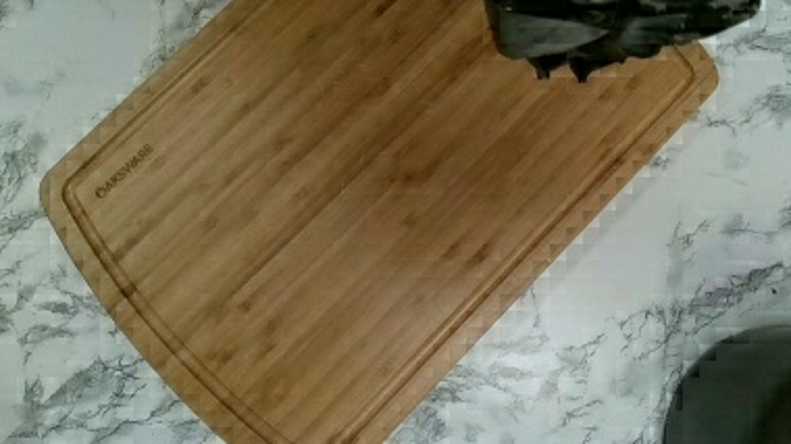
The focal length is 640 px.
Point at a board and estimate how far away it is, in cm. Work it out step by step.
Pixel: (344, 226)
Endpoints: (219, 15), (517, 296)
Apparent size = √((517 - 219)² + (296 - 15)²) = 410 px
Real size ≈ 29.6 cm
Depth = focal length × real size / apparent size = 640 × 29.6 / 410 = 46.2 cm
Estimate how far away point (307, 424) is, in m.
0.411
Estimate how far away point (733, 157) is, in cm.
44.8
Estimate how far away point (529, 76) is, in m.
0.450
